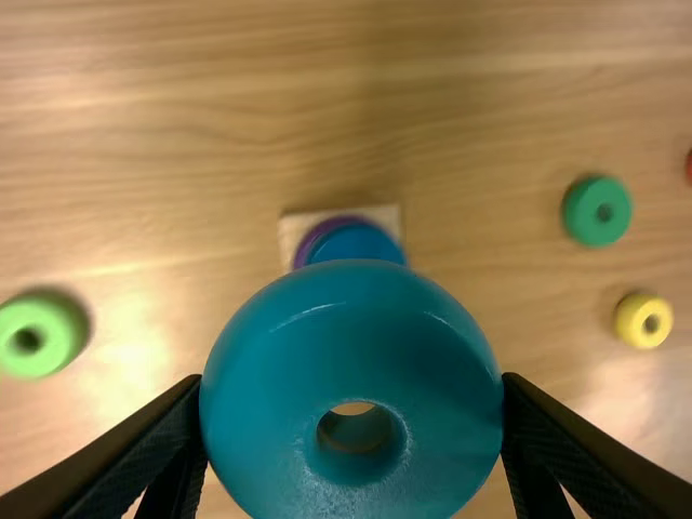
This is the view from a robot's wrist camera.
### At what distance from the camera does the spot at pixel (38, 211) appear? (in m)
The camera is 0.266 metres from the spot at pixel (38, 211).

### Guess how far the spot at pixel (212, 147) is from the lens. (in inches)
The depth is 11.2 inches.

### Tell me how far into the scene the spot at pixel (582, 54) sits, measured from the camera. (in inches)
13.4 inches, roughly.

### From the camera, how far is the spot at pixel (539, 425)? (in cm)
The spot at pixel (539, 425) sits about 6.9 centimetres away.

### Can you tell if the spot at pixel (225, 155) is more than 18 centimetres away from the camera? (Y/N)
Y.

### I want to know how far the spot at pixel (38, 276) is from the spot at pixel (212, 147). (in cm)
About 13.9 centimetres.

